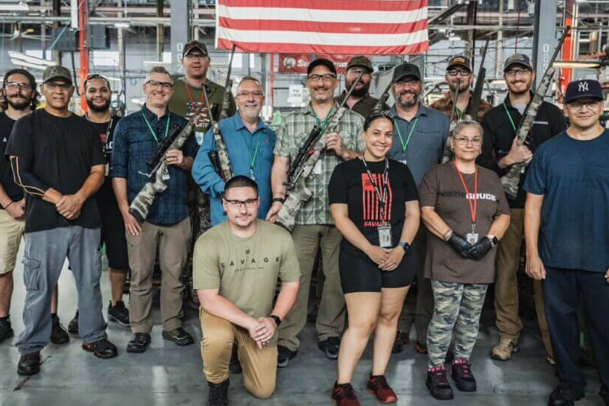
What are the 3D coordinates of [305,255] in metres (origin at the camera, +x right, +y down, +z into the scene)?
(0.01, 0.34, 3.74)

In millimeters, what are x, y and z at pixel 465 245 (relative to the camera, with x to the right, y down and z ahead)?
(900, 237, 3152)

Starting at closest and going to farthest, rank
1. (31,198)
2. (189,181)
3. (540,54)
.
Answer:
(31,198), (189,181), (540,54)

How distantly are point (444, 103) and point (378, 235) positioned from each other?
224cm

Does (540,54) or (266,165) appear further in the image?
(540,54)

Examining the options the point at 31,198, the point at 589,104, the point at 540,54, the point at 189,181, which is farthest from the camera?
the point at 540,54

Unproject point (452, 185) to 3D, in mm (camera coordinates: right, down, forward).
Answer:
(852, -104, 3244)

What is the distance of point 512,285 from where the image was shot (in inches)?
151

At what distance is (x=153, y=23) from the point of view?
47.4ft

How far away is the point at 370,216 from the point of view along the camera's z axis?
3.16m

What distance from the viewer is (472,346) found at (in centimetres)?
340

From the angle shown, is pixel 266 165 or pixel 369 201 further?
pixel 266 165

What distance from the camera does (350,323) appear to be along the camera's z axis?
124 inches

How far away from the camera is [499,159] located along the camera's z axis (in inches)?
151

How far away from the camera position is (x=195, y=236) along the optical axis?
186 inches

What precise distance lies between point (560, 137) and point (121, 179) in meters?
2.79

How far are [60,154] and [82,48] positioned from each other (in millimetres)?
7430

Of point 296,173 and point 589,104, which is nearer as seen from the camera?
point 589,104

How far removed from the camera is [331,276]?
378 cm

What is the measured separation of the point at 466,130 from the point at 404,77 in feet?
2.36

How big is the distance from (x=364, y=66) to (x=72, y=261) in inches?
95.6

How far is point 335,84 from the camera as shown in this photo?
3855mm

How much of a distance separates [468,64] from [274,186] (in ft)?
5.87
